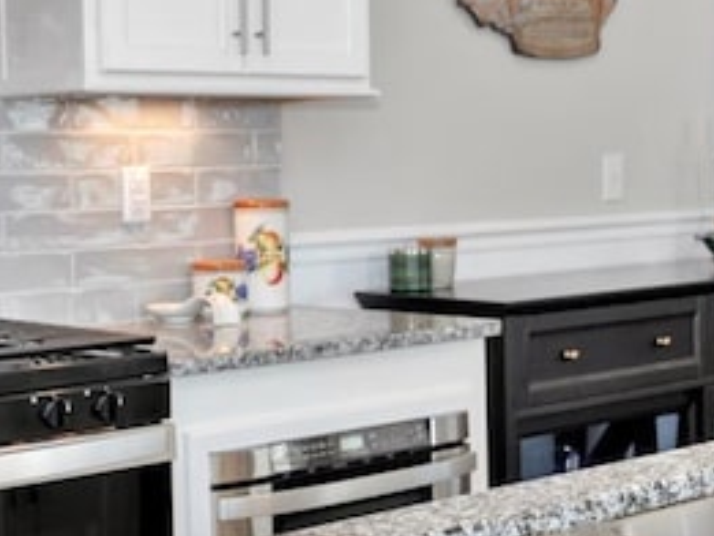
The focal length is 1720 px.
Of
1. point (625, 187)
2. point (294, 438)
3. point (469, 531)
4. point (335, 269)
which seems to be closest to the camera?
point (469, 531)

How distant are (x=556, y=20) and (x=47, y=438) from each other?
2.17m

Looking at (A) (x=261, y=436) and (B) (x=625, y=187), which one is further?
(B) (x=625, y=187)

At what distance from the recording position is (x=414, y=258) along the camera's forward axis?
3797mm

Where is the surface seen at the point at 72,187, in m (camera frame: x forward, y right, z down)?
(3.40, -0.56, -0.16)

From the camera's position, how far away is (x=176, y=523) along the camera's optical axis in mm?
2875

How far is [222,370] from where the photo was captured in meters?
2.92

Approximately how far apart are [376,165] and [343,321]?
674 millimetres

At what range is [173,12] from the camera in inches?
124

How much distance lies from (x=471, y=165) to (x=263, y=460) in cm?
139

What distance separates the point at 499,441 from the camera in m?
3.44

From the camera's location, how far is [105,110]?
3.45 metres

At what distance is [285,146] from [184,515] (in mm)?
1119

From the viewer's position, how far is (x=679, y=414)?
151 inches

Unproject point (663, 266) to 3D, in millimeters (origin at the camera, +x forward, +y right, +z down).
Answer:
(4403, 788, -4)

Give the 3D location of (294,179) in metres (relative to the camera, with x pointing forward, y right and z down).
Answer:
(3.79, -0.14, -0.20)

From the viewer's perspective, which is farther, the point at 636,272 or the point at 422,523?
the point at 636,272

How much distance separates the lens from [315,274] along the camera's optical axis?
383 cm

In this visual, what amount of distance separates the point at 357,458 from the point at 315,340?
0.25 meters

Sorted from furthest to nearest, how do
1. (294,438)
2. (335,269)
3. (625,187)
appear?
(625,187)
(335,269)
(294,438)

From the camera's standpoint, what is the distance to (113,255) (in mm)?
3477

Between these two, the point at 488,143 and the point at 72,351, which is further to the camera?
the point at 488,143

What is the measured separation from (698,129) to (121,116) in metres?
1.96
